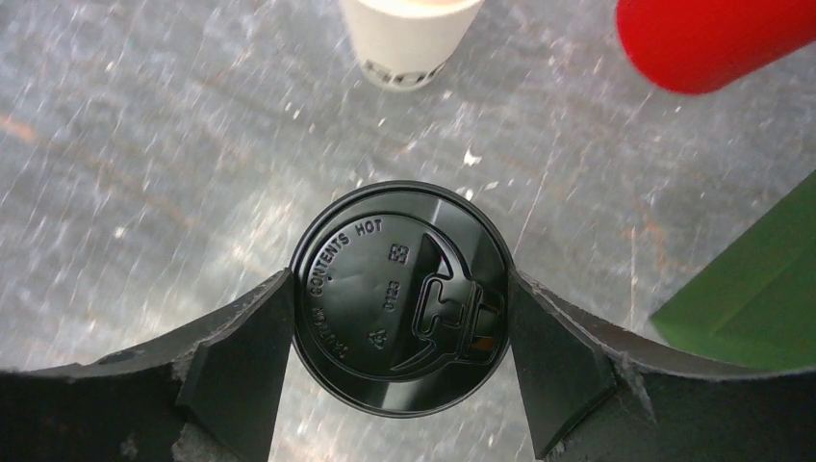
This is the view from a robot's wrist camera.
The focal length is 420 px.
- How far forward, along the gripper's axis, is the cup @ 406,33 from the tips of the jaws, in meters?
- 0.106 meters along the approach axis.
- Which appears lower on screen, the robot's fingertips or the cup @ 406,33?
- In the image, the robot's fingertips appear lower than the cup @ 406,33.
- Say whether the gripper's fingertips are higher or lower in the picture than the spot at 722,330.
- In the picture, the gripper's fingertips appear higher than the spot at 722,330.
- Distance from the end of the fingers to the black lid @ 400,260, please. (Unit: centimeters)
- Approximately 0.7 centimeters.
